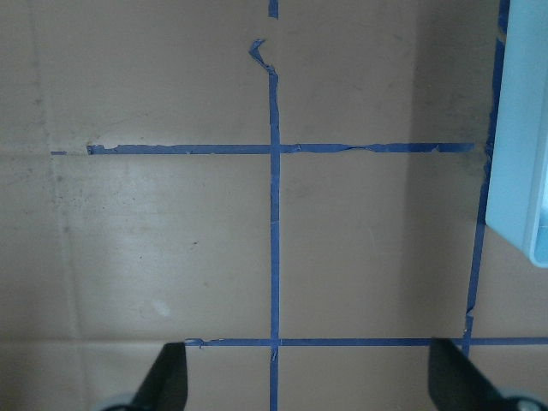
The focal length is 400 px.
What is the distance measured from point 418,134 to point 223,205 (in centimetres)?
23.3

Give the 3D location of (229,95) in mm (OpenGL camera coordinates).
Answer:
(-54, 116, -427)

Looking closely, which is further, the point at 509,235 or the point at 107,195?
the point at 107,195

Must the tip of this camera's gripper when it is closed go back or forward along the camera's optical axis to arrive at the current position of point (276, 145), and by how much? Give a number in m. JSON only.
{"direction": "forward", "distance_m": 0.280}

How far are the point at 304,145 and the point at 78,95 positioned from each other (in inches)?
9.90

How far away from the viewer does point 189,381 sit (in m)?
0.51

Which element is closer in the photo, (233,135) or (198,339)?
(233,135)

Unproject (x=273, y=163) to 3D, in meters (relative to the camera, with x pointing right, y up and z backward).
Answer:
(-0.006, 0.045, -0.444)

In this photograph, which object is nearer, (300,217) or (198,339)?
(300,217)

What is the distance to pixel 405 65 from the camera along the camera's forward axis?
0.42 m

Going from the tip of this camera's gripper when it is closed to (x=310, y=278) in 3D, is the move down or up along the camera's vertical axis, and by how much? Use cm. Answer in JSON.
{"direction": "down", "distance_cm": 3.1}

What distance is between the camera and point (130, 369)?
0.51 metres

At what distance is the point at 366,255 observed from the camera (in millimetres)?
468

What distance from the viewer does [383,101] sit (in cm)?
42.8

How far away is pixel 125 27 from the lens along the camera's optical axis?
0.41m

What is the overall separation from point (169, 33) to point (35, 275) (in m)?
0.33

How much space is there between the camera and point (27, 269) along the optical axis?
0.48 meters

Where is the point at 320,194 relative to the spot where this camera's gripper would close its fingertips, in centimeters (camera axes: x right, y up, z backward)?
(3.6, 6.9, -29.3)

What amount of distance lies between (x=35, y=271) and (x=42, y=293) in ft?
0.10

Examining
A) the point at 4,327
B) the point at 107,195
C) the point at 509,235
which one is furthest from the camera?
the point at 4,327

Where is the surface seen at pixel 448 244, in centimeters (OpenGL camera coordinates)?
(19.8, -4.9, -46.5)

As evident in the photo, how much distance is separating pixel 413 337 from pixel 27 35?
0.56 metres

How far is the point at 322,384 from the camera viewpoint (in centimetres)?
51.0

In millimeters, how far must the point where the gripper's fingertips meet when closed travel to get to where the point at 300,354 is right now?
365

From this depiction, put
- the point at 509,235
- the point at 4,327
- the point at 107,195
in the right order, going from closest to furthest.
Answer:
the point at 509,235 < the point at 107,195 < the point at 4,327

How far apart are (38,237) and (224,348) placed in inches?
10.26

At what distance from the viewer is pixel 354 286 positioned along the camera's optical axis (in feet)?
1.57
